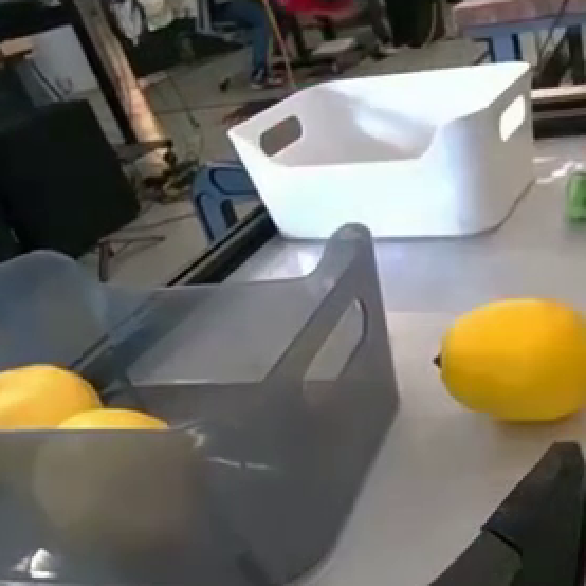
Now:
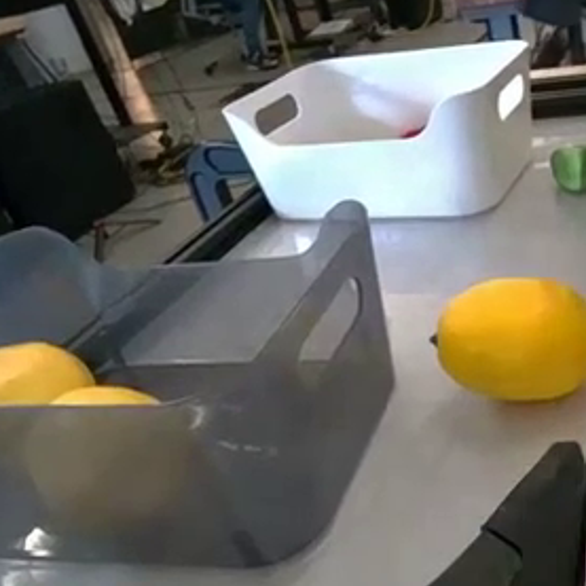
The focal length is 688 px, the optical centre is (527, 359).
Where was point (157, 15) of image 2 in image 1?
[162, 35]
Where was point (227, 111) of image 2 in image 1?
[232, 132]
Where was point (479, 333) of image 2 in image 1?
[482, 354]
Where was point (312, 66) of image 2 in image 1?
[315, 88]
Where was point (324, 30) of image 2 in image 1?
[327, 49]
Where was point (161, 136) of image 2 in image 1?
[166, 153]
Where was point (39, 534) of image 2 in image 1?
[44, 555]
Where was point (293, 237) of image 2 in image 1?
[297, 258]
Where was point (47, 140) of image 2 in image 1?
[53, 159]
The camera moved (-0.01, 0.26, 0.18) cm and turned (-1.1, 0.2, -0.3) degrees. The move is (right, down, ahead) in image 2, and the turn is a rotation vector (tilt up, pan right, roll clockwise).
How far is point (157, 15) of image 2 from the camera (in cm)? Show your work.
In image 1: (162, 35)
Lens distortion: small
With the camera's turn undone = (162, 35) rotated by (1.1, -0.2, 0.3) degrees = (157, 16)
Parallax in y = 16 - 15 = 1 px, too small to triangulate
Estimated depth: about 432.2 cm
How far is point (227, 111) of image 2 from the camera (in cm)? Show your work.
In image 1: (232, 132)
Lens distortion: small
With the camera's turn undone = (232, 132) rotated by (1.1, -0.2, 0.3) degrees = (228, 115)
Parallax in y = 115 - 111 = 4 px, too small to triangulate
Estimated depth: about 46.9 cm
